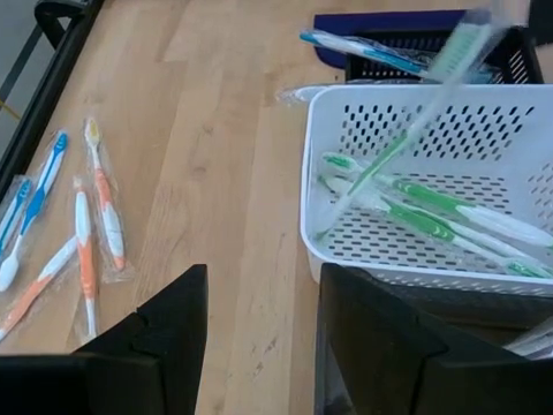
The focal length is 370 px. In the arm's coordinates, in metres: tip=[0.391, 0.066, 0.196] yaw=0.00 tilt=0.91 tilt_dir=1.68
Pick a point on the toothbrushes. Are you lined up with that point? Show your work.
Toothbrushes: pixel (57, 263)
Where the gripper would land, going straight down: (280, 376)
Offset right in the picture ≈ -0.197 m
Offset up in the picture ≈ 0.099 m
Picture right, in the arm's axes = (cos(yaw), sin(yaw)) = (cos(0.00), sin(0.00)) = (1.000, 0.000)
Picture up, in the arm's axes = (-sin(yaw), cos(yaw)) = (0.000, 1.000)
Move = offset right * picture right + offset up * picture up = -0.197 * (1.000, 0.000) + 0.099 * (0.000, 1.000) = (-0.197, 0.099) m
Target = tip + move = (0.391, 0.066) + (-0.197, 0.099) = (0.194, 0.165) m
Length of the move = sqrt((-0.197)^2 + 0.099^2) = 0.220 m
Lined up (within 0.02 m)? 0.220 >= 0.02, so no
